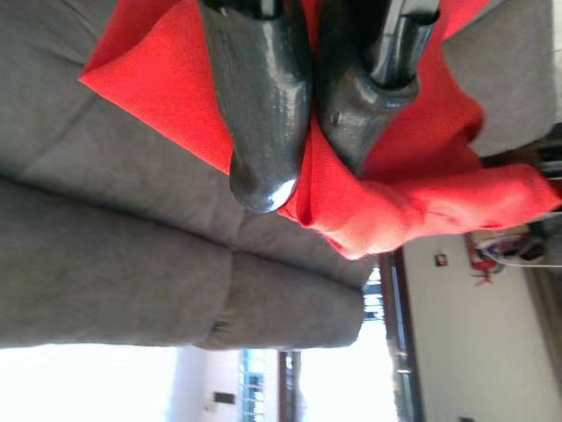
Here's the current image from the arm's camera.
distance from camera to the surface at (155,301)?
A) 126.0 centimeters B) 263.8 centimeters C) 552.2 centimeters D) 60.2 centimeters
D)
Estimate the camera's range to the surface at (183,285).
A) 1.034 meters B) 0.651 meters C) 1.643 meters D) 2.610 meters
B)
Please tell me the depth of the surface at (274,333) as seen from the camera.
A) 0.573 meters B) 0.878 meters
B)
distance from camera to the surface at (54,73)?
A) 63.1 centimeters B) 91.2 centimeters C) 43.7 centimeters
C)
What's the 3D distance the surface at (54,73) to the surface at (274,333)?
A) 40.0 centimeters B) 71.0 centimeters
B)
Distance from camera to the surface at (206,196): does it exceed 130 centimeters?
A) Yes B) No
B)
